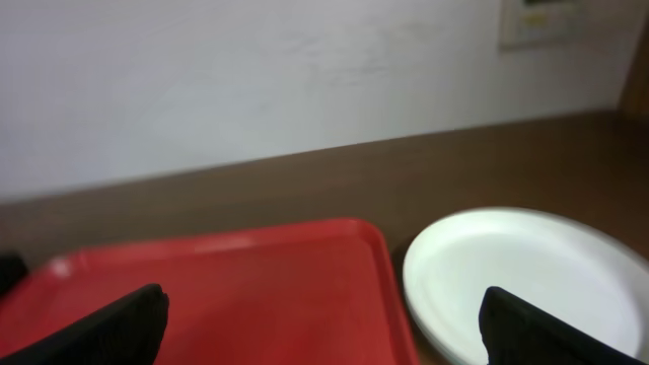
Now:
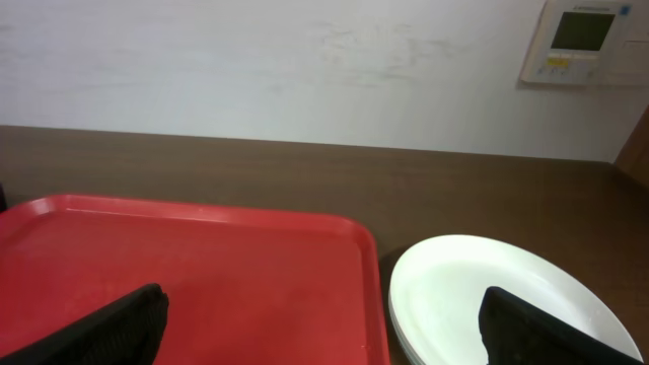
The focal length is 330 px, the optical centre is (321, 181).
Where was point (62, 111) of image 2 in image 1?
[68, 172]
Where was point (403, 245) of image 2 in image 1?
[413, 233]
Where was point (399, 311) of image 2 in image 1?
[417, 302]
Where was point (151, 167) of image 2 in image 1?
[159, 209]
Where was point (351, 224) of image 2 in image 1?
[357, 223]
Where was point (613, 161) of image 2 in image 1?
[615, 106]
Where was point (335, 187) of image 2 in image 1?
[337, 190]
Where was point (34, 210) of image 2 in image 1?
[55, 272]
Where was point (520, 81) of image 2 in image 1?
[501, 45]
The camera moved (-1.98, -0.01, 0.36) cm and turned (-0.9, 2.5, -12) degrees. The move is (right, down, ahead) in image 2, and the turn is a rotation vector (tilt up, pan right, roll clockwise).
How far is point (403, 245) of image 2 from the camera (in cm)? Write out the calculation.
Same point in image 1: (413, 233)
Lens distortion: small
With the camera's turn undone = (413, 233) rotated by (0.9, -2.5, 12) degrees = (385, 243)
Shift in x = 385 - 403 = -18 px
Pixels from centre = 385 - 321 = 64 px
Depth = (focal length · move right - pixels from centre · move ahead) / shift = (330 · (-1.98) - 64 · 0.36) / (-18) = (-653.4 - 23.04) / (-18) = -676.44 / (-18) = 37.6 cm
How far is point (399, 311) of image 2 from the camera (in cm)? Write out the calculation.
Same point in image 1: (417, 302)
Lens distortion: small
With the camera's turn undone = (417, 302) rotated by (0.9, -2.5, 12) degrees = (375, 311)
Shift in x = 375 - 399 = -24 px
Pixels from centre = 375 - 321 = 54 px
Depth = (focal length · move right - pixels from centre · move ahead) / shift = (330 · (-1.98) - 54 · 0.36) / (-24) = (-653.4 - 19.44) / (-24) = -672.84 / (-24) = 28.0 cm
